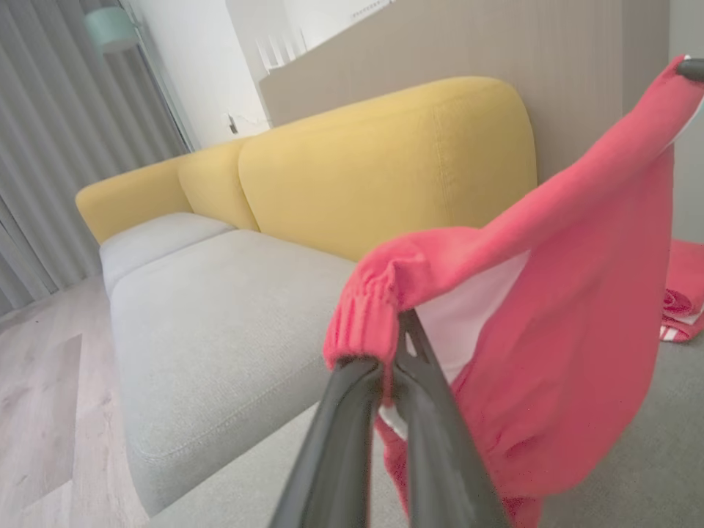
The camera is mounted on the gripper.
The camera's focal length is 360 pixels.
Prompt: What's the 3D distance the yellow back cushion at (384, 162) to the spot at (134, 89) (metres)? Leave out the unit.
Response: 3.25

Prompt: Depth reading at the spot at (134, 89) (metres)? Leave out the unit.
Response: 3.08

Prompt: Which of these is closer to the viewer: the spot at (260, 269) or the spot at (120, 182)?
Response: spot at (260, 269)

